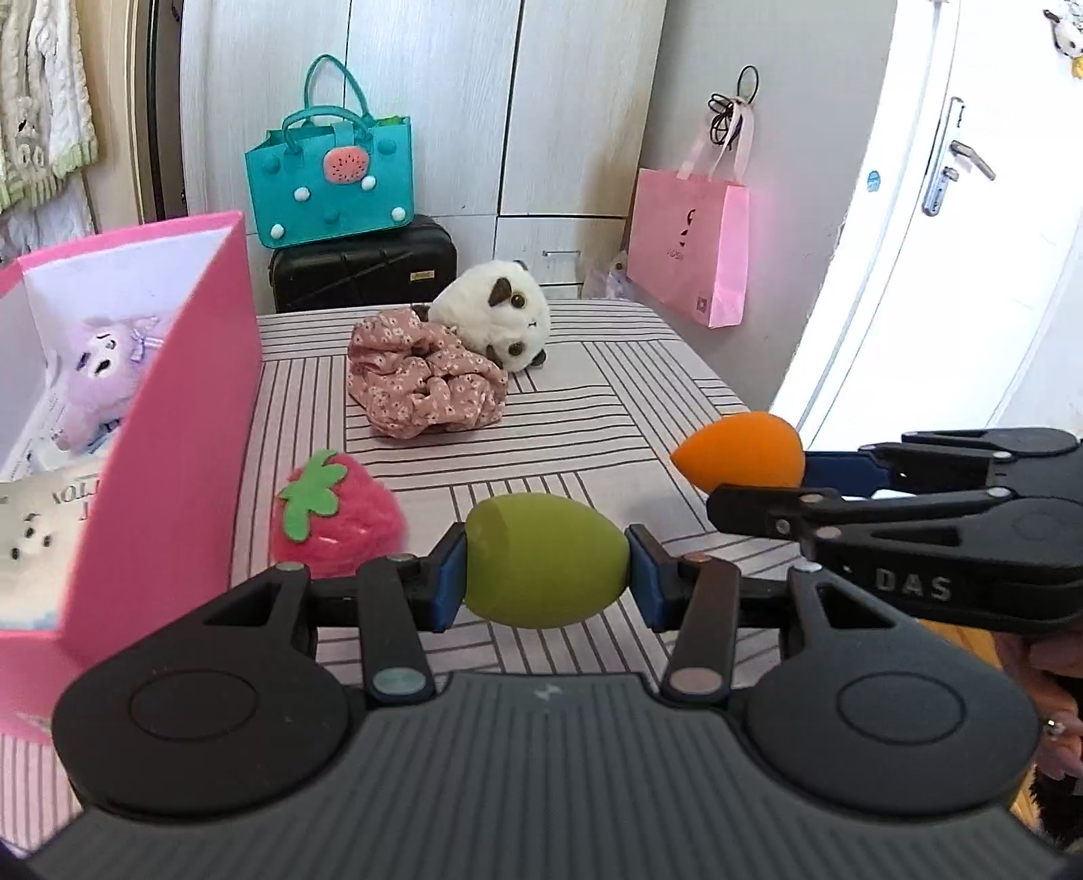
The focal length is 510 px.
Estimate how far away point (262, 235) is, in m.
0.763
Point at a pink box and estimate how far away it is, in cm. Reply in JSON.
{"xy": [170, 406], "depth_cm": 14.7}
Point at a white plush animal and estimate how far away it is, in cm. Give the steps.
Pixel: (497, 315)
Edge pixels: (460, 274), (523, 371)
Size in the image = √((523 − 460)² + (371 − 274)²) = 116 px
Actual size ≈ 7.7 cm
Depth = focal length × actual size / size in the image = 510 × 7.7 / 116 = 33.9 cm
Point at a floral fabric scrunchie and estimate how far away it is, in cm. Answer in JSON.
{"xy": [426, 381], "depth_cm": 29.0}
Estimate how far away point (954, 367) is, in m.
0.871
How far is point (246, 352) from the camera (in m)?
0.273
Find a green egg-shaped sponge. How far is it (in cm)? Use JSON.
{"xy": [544, 566], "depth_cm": 12.4}
